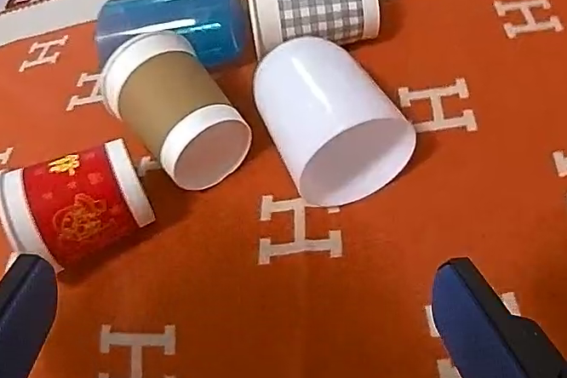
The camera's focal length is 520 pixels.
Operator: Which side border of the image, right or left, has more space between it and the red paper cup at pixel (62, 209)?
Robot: right
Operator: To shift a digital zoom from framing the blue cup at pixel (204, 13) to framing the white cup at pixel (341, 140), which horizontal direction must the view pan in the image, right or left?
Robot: right
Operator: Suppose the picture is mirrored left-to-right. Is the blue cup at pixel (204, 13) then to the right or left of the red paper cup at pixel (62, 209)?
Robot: left
